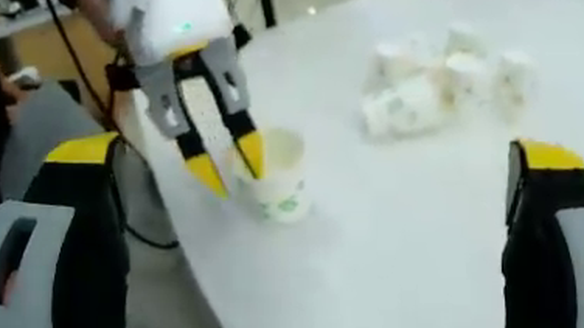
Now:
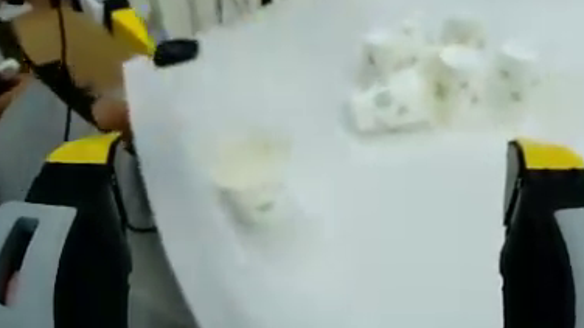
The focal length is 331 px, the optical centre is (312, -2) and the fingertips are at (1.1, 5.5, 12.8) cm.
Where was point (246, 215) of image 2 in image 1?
[267, 214]
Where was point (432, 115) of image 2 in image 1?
[440, 119]
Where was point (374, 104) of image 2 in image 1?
[385, 110]
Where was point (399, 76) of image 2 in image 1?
[409, 84]
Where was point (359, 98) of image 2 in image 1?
[370, 106]
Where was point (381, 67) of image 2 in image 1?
[391, 77]
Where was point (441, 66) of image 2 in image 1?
[448, 73]
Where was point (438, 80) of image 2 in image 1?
[445, 86]
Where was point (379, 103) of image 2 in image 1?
[390, 109]
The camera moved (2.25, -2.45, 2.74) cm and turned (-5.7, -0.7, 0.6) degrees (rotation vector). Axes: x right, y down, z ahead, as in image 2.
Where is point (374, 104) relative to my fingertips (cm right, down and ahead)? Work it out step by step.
Same point in image 1: (385, 110)
Lens distortion: small
With the camera's turn undone = (385, 110) rotated by (5.7, 0.7, -0.6) degrees = (388, 74)
Parallax in y = 74 - 104 = -30 px
Pixels from centre = 74 - (-2) = 76 px
Depth = (focal length × move down - pixels from centre × move ahead) / parallax = (331 × (-2.45) - 76 × 2.74) / (-30) = (-810.95 - 208.24) / (-30) = -1019.19 / (-30) = 34.0 cm
Right of the camera ≈ 6.7 cm
Down from the camera ≈ 11.5 cm
From the fingertips = (right, down, depth) - fingertips = (6.7, 11.5, 34.0) - (1.1, 5.5, 12.8) = (5.6, 6.0, 21.2) cm
Is that point where the fingertips would close? no
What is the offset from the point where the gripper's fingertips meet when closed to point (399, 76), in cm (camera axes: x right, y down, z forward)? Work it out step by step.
Same point in image 1: (409, 84)
Lens distortion: small
With the camera's turn undone = (409, 84) rotated by (5.7, 0.7, -0.6) degrees = (412, 49)
Parallax in y = 49 - 76 = -27 px
Pixels from centre = 49 - (-2) = 51 px
Depth = (focal length × move down - pixels from centre × move ahead) / parallax = (331 × (-2.45) - 51 × 2.74) / (-27) = (-810.95 - 139.74) / (-27) = -950.69 / (-27) = 35.2 cm
Right of the camera ≈ 9.7 cm
Down from the camera ≈ 8.7 cm
From the fingertips = (right, down, depth) - fingertips = (9.7, 8.7, 35.2) - (1.1, 5.5, 12.8) = (8.6, 3.2, 22.4) cm
Is that point where the fingertips would close? no
